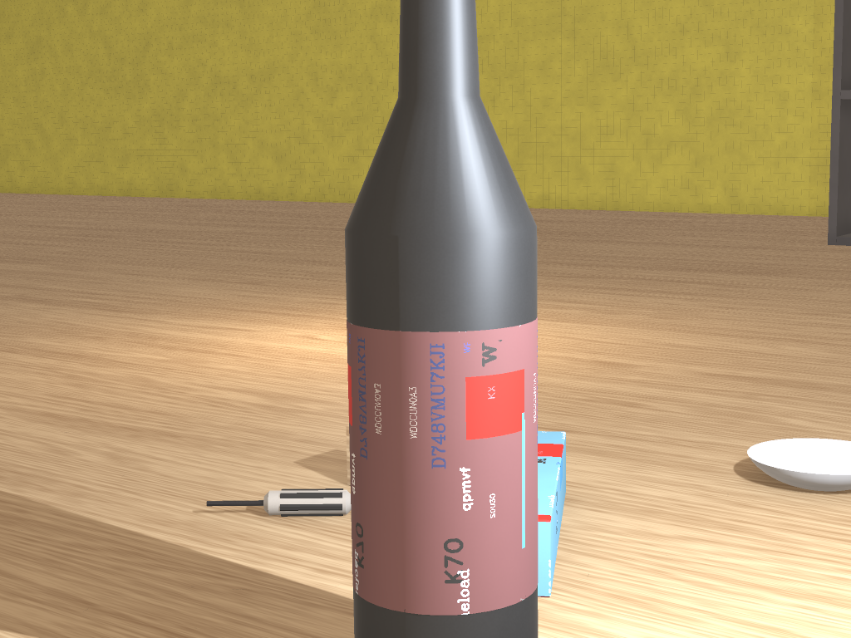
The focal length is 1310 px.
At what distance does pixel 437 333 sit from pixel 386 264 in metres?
0.032

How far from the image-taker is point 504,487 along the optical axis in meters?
0.503

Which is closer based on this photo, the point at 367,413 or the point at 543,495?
the point at 367,413

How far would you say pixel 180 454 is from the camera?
3.018 ft

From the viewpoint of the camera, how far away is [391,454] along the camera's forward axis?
1.638 feet

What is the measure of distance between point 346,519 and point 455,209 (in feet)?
1.064

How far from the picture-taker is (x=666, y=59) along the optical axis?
328.6cm

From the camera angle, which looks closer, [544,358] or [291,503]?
[291,503]

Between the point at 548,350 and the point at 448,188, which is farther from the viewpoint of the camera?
the point at 548,350

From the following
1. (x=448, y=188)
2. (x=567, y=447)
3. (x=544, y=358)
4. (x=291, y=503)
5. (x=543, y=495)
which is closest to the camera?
(x=448, y=188)

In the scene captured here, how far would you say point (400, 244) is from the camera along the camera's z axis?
1.591ft

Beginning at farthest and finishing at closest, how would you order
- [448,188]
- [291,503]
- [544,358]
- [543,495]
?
[544,358], [291,503], [543,495], [448,188]

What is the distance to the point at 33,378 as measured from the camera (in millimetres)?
1213

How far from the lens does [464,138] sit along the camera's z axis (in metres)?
0.493

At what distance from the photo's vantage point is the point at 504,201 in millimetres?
494

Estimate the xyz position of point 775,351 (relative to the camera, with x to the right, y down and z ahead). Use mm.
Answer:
(346, 32, 1295)

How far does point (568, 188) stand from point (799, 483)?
2745mm

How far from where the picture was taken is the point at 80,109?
461.6 centimetres

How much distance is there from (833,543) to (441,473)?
307mm

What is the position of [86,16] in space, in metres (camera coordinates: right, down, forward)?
(-1.172, -1.048, 4.535)

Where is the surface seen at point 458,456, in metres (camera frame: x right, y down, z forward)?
(0.012, 0.052, 0.494)

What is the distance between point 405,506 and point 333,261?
5.744 feet

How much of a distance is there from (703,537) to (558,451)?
9.5cm
